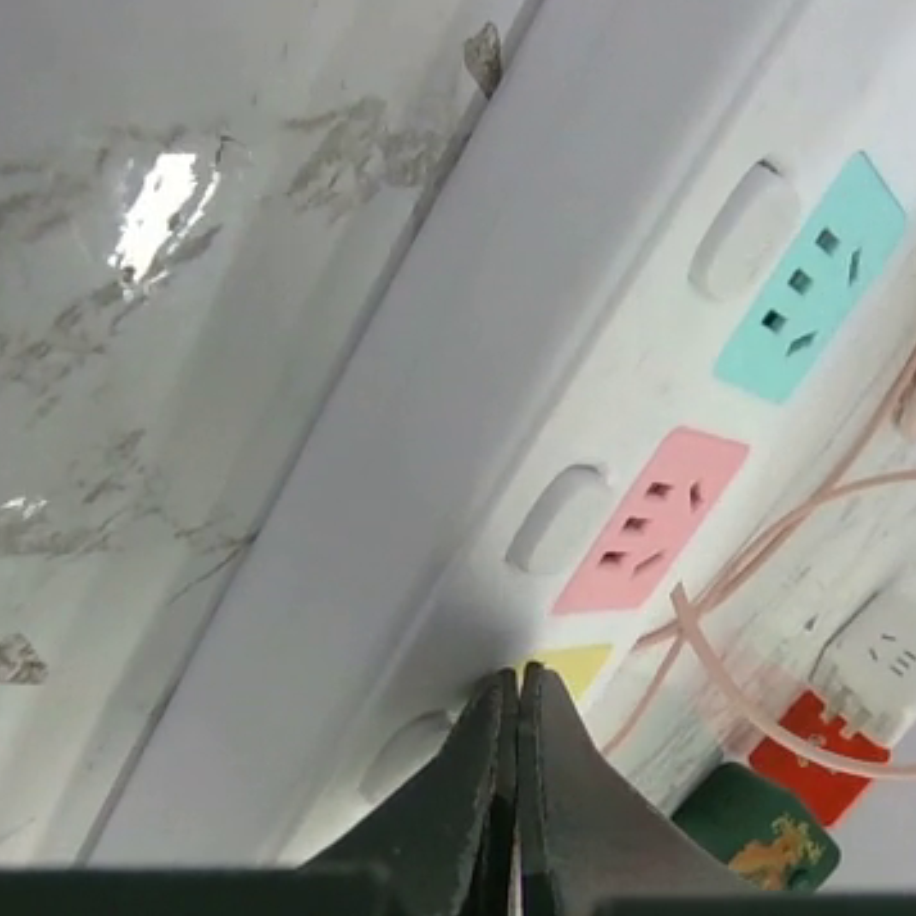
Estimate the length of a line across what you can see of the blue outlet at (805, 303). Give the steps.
Physical span ≈ 3.3 cm
Edge pixels: (747, 391), (884, 186)
Apparent span = √((884 − 747)² + (391 − 186)²) = 247 px
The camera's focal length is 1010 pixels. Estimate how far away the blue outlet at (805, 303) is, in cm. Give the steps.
Depth = focal length × physical span ÷ apparent span = 1010 × 3.3 ÷ 247 = 13.5 cm
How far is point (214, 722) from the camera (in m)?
0.137
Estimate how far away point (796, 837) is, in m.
0.490
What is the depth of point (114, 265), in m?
0.097
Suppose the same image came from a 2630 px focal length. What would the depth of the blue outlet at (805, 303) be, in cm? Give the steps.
Depth = focal length × physical span ÷ apparent span = 2630 × 3.3 ÷ 247 = 35.1 cm
